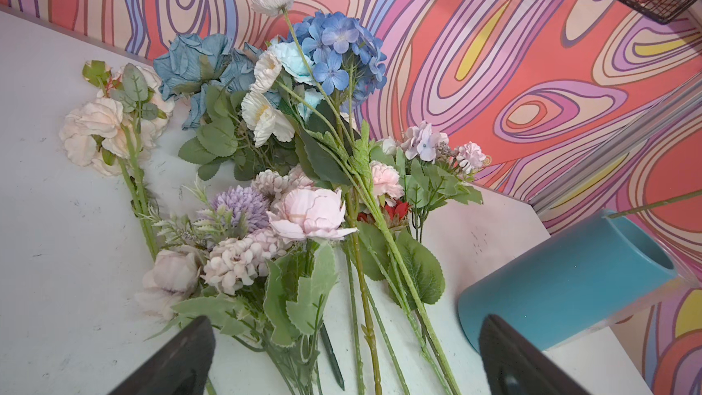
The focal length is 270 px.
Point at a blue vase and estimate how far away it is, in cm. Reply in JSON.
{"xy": [577, 278], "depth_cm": 27.6}
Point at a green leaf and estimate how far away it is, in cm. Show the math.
Pixel: (315, 286)
Edge pixels: (298, 329), (328, 244)
Span in pixels = √((328 - 298)² + (329 - 244)²) = 90 px
Physical span ≈ 6.4 cm
Depth = focal length · physical span / span in pixels = 270 · 6.4 / 90 = 19.2 cm
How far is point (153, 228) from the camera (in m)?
0.262
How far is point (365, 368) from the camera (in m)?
0.288
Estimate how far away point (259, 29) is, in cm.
44.6
